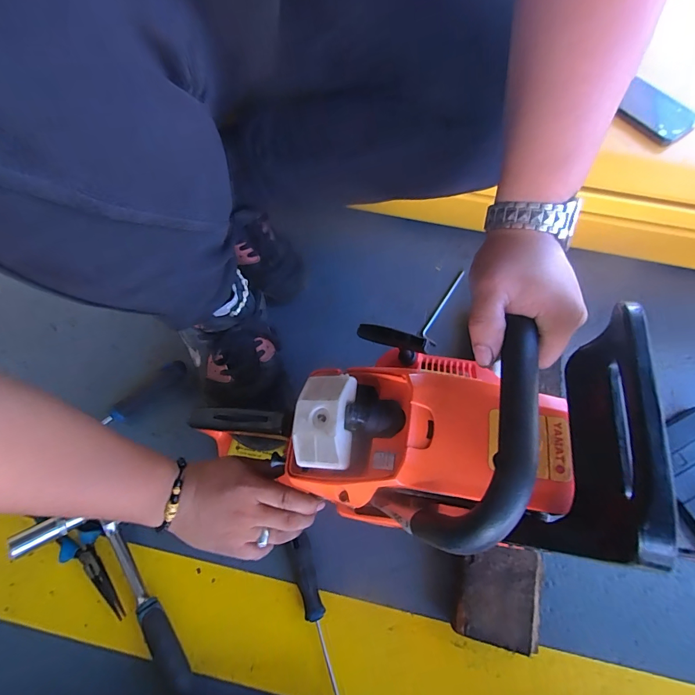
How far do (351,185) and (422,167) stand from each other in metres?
0.080

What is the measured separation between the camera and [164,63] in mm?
177

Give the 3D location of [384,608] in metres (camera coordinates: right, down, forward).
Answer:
(0.043, 0.304, 0.436)

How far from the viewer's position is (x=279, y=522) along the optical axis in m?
0.360

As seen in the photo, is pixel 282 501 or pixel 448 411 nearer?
pixel 448 411

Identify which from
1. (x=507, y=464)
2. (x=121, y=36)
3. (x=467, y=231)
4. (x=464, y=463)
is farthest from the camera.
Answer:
(x=467, y=231)

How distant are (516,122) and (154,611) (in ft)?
1.920

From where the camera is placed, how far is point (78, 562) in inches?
17.78

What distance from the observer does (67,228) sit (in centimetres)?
16.6

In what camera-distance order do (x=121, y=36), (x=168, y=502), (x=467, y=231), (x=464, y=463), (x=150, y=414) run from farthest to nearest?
(x=467, y=231) > (x=150, y=414) > (x=168, y=502) > (x=464, y=463) > (x=121, y=36)

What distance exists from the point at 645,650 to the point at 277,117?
71.1 centimetres

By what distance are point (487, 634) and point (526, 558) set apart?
8.9 centimetres

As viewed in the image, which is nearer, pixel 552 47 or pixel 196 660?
pixel 552 47

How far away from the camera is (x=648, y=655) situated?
1.379 feet

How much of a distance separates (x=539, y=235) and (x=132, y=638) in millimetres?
564

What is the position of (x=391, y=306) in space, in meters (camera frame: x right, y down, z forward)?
(0.070, -0.066, 0.600)

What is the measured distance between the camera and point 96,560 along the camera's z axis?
440 mm

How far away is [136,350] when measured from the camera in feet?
1.833

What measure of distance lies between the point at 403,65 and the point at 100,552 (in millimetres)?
611

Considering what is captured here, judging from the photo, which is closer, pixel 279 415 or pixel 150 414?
pixel 279 415

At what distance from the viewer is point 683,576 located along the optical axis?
443 millimetres

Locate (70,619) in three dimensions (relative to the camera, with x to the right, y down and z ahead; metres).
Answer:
(-0.315, 0.308, 0.426)

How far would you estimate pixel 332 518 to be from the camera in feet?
1.520
